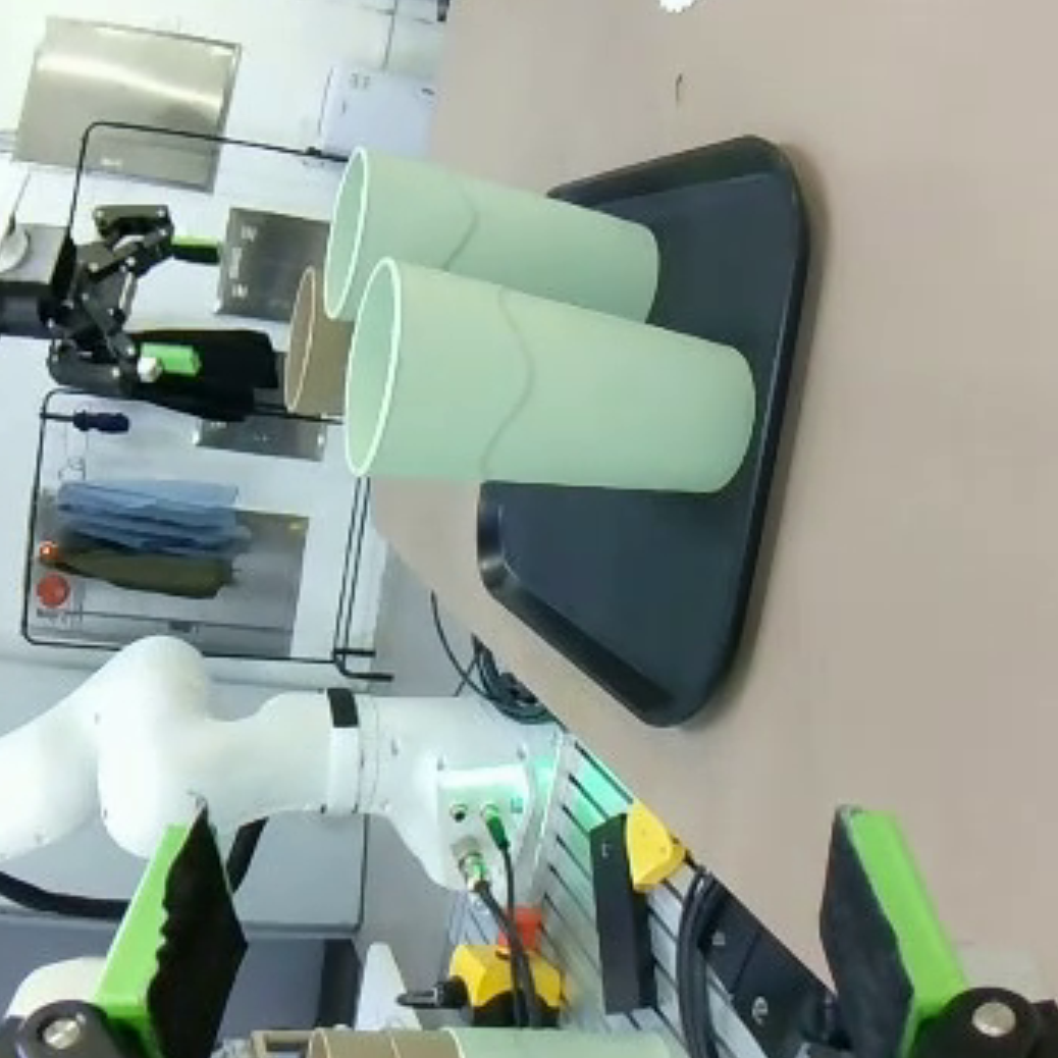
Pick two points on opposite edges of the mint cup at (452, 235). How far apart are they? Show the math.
True span ≈ 16.5 cm
Opposite edges: (331, 235), (652, 235)
Apparent span = 652 − 331 = 321 px
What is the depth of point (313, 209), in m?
4.117
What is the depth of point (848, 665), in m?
0.383
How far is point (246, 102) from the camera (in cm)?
402.2
